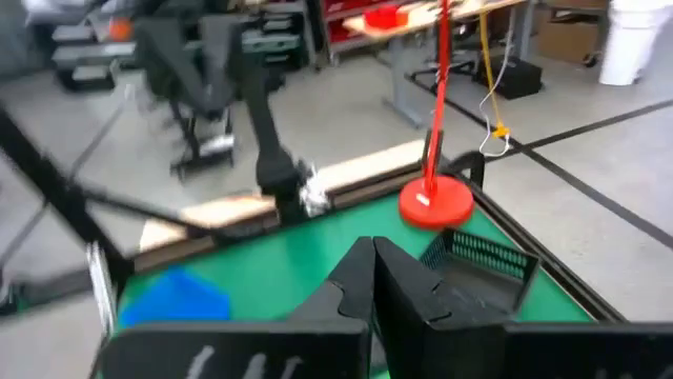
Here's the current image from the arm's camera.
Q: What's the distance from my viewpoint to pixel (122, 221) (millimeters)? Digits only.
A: 2123
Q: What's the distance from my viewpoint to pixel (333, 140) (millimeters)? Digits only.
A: 2671
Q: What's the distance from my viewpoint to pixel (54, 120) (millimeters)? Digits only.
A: 4089
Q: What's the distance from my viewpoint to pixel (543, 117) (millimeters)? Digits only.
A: 2450
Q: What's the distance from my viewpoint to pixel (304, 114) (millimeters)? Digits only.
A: 3168
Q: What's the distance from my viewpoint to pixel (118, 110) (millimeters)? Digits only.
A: 4172
